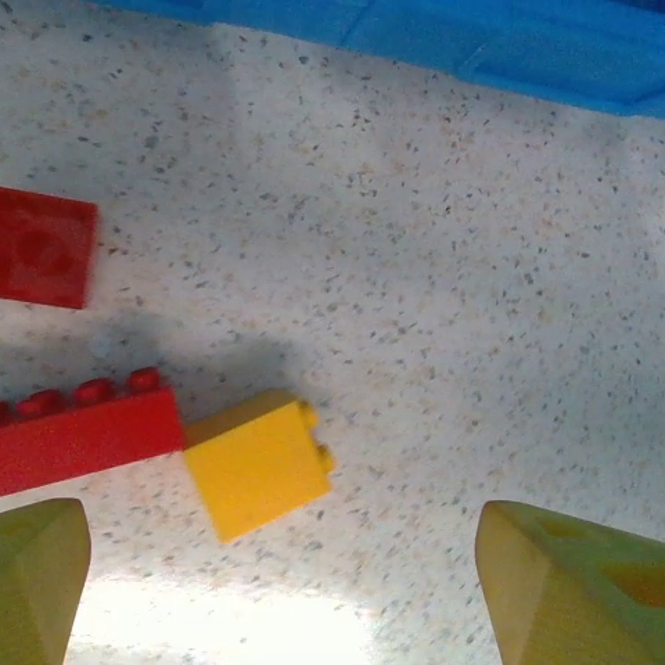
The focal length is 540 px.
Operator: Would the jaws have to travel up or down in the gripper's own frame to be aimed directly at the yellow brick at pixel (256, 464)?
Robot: Down
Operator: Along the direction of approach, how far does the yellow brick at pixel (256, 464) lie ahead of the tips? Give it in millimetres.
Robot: 59 millimetres
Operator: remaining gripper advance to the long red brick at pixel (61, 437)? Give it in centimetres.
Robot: 5.2 centimetres
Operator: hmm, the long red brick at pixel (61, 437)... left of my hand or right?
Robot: Left
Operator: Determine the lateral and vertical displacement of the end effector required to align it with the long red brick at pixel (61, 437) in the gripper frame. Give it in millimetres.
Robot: 61 millimetres to the left and 22 millimetres down
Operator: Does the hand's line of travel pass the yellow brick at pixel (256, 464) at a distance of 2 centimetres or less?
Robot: No
